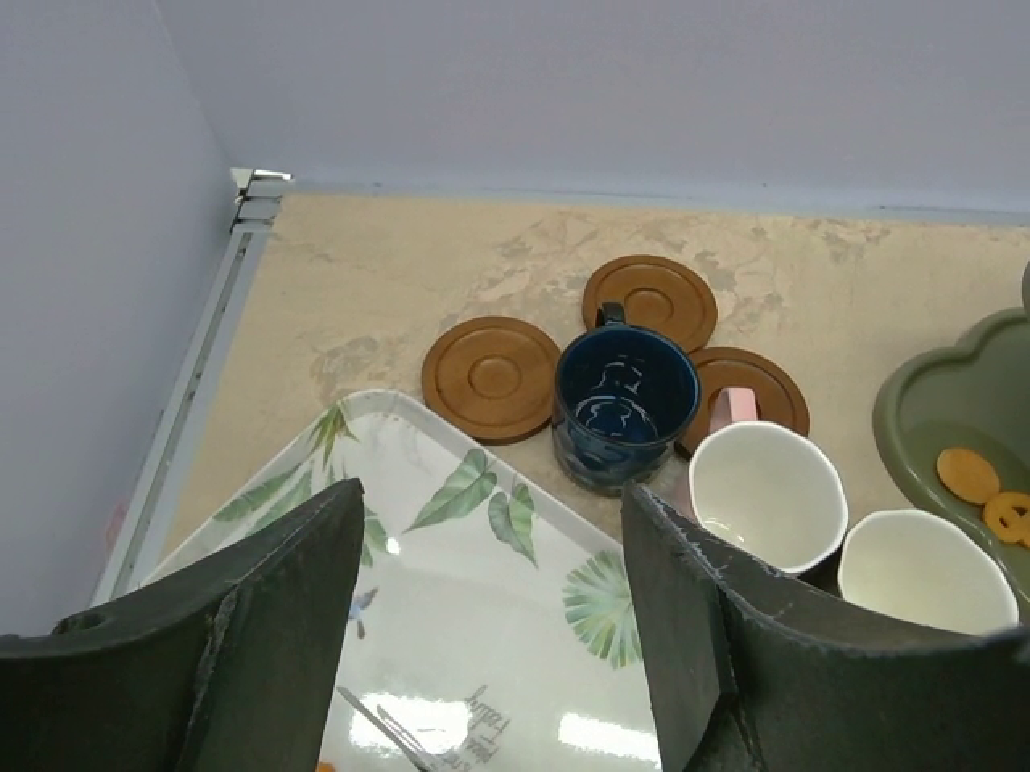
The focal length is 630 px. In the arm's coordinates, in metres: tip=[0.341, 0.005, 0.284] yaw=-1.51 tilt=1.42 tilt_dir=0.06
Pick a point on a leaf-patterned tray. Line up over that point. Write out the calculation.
Leaf-patterned tray: at (491, 644)
Going straight down, the gripper lands at: (503, 678)
Offset right in the image ≈ -0.007 m
Offset up in the image ≈ 0.019 m
Image right, in the arm's axes = (cos(yaw), sin(yaw)) = (cos(-1.51), sin(-1.51)) = (0.061, -0.998)
Image up, in the arm's axes = (-sin(yaw), cos(yaw)) = (0.998, 0.061)
Move = offset right · image right + offset up · image up = -0.007 · (0.061, -0.998) + 0.019 · (0.998, 0.061) = (0.019, 0.008) m
Goal = tip + move = (0.341, 0.005) + (0.019, 0.008) = (0.360, 0.013) m
Length of the move = √(0.019² + 0.008²) = 0.021 m
Lined up to begin with (within 0.02 m)? 0.021 ≥ 0.02, so no
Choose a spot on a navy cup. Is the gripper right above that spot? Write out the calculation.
Navy cup: at (628, 386)
Going straight down, the gripper lands at: (503, 678)
Offset right in the image ≈ 0.085 m
Offset up in the image ≈ 0.178 m
Image right, in the arm's axes = (cos(yaw), sin(yaw)) = (cos(-1.51), sin(-1.51)) = (0.061, -0.998)
Image up, in the arm's axes = (-sin(yaw), cos(yaw)) = (0.998, 0.061)
Move = offset right · image right + offset up · image up = 0.085 · (0.061, -0.998) + 0.178 · (0.998, 0.061) = (0.183, -0.074) m
Goal = tip + move = (0.341, 0.005) + (0.183, -0.074) = (0.524, -0.069) m
Length of the move = √(0.183² + (-0.074)²) = 0.197 m
Lined up (within 0.02 m)? 0.197 ≥ 0.02, so no
